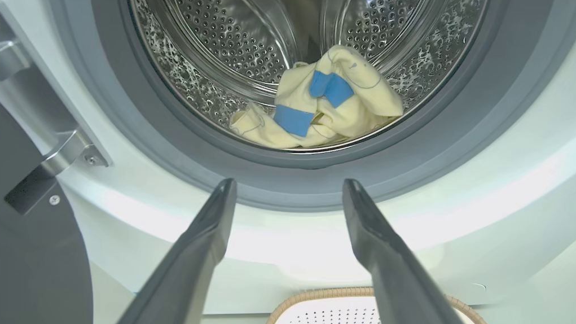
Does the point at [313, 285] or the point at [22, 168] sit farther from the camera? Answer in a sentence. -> The point at [313, 285] is farther.
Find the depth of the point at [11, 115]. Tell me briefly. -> Close to 16.1 centimetres.
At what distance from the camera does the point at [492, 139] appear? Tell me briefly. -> Depth: 20.2 centimetres.
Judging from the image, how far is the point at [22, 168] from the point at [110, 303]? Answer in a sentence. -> It comes to 48.5 centimetres.
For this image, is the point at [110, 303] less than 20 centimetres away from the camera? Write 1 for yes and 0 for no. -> 0
